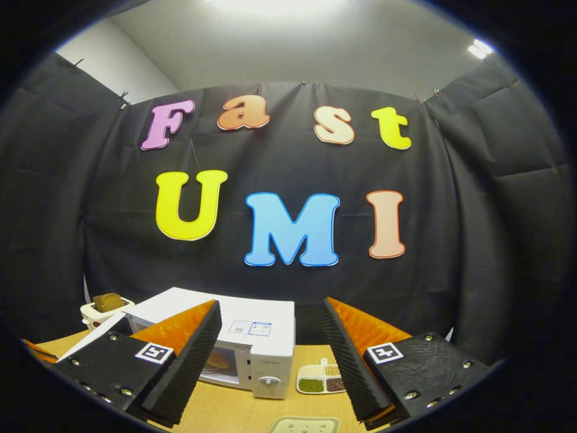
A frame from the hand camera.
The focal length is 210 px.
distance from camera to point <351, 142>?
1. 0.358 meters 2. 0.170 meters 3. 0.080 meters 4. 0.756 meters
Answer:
4
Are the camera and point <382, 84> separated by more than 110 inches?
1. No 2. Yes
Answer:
1
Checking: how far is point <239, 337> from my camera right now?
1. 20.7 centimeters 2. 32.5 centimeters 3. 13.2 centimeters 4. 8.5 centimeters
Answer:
2
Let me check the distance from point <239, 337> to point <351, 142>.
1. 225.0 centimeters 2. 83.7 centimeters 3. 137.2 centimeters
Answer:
2
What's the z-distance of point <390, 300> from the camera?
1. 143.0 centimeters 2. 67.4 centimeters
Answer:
2
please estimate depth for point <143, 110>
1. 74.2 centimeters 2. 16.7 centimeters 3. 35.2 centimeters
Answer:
1
